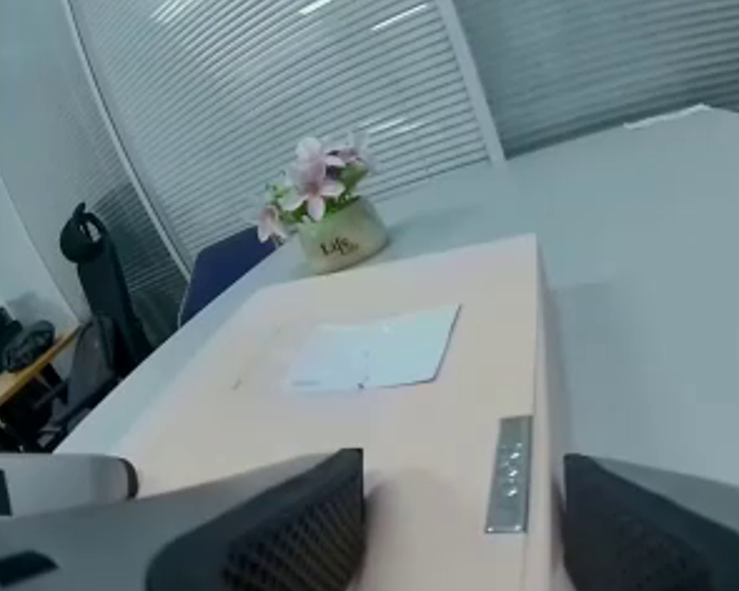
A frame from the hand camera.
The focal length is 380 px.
Depth estimate for the surface at x=369, y=31, please. (Unit: inches) 27.4 inches
Please tell me the depth of the surface at x=635, y=86 as seen from the camera. (Unit: inches) 21.7 inches
Which one is farther, camera-wise: the surface at x=502, y=549 or the box at x=407, y=394? the box at x=407, y=394
Please give distance of the surface at x=635, y=86 from the surface at x=159, y=174. (Unit: inches) 50.3 inches
Tell me whether the surface at x=625, y=324 is closer to the camera than the surface at x=559, y=239. yes
Is the surface at x=159, y=174 more in the foreground than the surface at x=181, y=73? no
